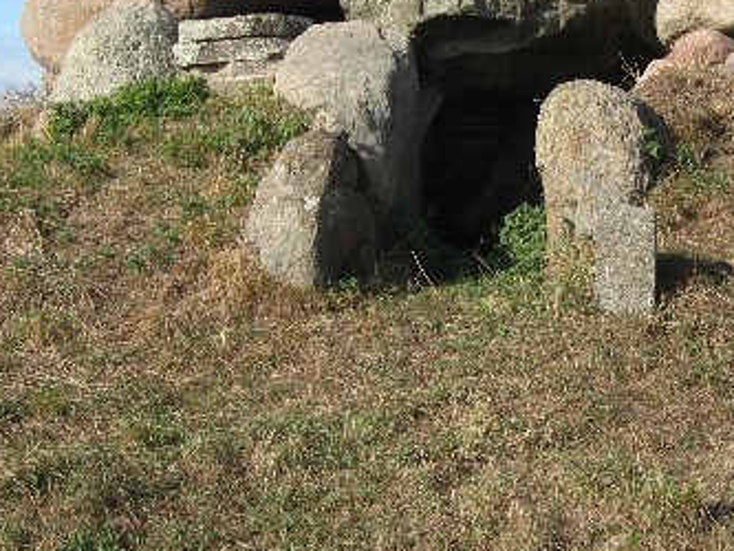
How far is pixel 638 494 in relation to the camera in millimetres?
7881

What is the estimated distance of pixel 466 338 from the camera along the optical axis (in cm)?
1027

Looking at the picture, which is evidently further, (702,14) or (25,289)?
(702,14)

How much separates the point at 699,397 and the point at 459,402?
4.68 ft

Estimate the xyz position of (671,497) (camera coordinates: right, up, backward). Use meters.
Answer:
(1.52, -1.11, -7.77)

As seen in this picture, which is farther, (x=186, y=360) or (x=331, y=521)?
(x=186, y=360)

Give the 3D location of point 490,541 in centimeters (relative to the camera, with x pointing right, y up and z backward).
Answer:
(60, -129, -764)

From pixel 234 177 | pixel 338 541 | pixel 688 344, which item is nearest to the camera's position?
pixel 338 541

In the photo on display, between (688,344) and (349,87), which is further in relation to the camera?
(349,87)

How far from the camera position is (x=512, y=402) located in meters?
9.21

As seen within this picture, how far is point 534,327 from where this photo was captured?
10.2 meters

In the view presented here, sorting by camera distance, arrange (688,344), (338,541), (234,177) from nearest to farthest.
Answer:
(338,541) < (688,344) < (234,177)

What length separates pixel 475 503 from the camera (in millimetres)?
7978

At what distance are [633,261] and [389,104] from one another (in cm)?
340

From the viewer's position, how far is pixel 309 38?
44.8 ft

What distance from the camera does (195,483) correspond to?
27.5 feet

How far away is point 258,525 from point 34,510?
1118mm

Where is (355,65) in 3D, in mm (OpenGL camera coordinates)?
(-87, 1744, -13080)

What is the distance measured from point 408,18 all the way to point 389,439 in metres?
5.78

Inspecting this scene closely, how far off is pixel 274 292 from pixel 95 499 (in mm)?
3059

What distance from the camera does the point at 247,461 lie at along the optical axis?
8616 mm

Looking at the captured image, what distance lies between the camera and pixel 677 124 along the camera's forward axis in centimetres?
1260

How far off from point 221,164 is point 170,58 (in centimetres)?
262
